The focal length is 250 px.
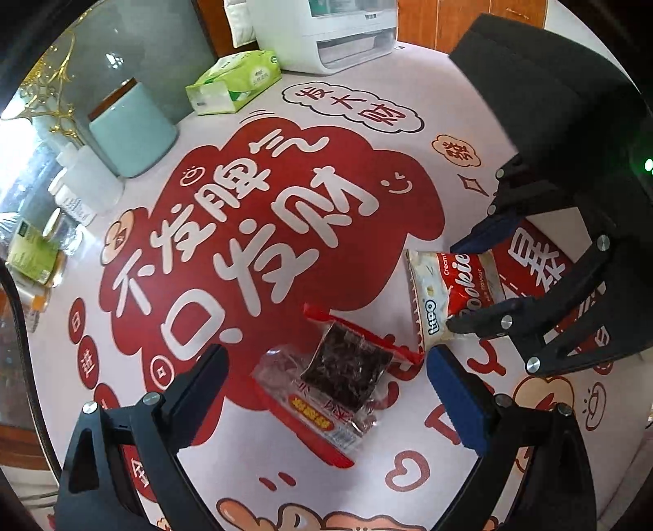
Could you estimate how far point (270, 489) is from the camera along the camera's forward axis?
0.120 m

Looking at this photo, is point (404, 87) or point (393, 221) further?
point (404, 87)

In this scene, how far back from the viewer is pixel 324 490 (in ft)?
0.385

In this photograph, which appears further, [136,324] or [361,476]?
[136,324]

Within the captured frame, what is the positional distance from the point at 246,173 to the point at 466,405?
0.839 feet

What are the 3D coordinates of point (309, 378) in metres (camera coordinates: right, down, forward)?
(-0.008, 0.056, 0.131)

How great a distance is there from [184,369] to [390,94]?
1.294 feet

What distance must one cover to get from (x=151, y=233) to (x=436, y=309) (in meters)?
0.275

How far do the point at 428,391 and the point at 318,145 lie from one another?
0.242m

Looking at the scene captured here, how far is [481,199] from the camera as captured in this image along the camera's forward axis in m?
0.188

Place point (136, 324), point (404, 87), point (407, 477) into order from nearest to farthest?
point (407, 477), point (136, 324), point (404, 87)

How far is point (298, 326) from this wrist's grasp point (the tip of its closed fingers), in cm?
3.8

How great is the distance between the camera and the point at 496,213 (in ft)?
0.403

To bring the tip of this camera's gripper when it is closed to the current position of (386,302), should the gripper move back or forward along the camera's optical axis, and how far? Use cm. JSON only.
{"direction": "forward", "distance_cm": 3.3}

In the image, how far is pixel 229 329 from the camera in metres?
0.169

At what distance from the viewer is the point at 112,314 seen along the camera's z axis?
187mm

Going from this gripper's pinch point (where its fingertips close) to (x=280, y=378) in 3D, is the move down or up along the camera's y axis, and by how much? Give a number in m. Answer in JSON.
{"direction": "down", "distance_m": 0.025}

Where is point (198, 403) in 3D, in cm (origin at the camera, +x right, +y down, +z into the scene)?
(-4.8, 4.9, 7.8)

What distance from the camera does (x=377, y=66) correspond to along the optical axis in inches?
12.71

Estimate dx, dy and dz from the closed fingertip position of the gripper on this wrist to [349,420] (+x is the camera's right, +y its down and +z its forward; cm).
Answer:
(1.5, 5.0, 0.0)

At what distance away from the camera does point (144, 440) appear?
1.80 inches

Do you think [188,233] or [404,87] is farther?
[404,87]

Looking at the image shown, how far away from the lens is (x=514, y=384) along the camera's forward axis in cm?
12.7

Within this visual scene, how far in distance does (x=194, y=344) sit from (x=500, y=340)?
0.224 meters

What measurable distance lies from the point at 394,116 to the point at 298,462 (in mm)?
346

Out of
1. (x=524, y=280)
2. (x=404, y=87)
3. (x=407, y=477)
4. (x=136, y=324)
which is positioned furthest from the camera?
(x=404, y=87)

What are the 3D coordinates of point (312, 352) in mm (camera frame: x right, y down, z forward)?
(-8, 48, 156)
